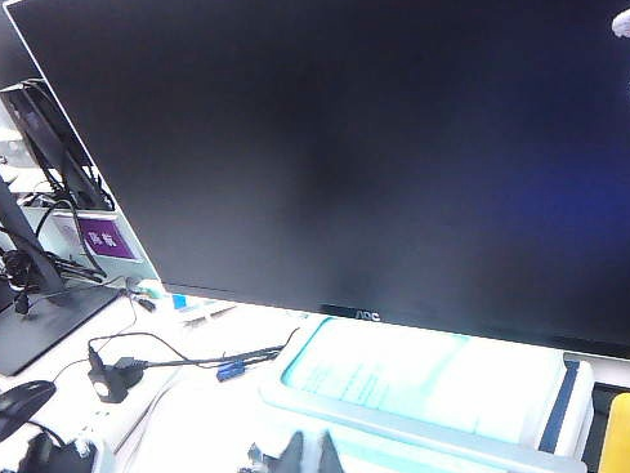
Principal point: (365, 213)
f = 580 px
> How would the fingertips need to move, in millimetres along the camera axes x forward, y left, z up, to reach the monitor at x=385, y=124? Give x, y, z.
277, -22, 94
